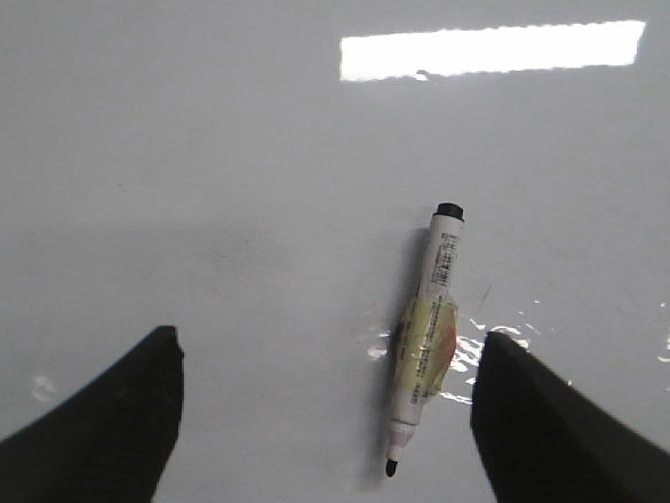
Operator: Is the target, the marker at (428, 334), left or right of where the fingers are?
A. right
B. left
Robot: A. right
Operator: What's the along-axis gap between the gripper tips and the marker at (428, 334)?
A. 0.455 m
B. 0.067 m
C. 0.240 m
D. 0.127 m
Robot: D. 0.127 m
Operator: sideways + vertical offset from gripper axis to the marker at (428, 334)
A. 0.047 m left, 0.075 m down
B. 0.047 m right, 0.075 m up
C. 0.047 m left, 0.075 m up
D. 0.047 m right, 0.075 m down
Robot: D. 0.047 m right, 0.075 m down
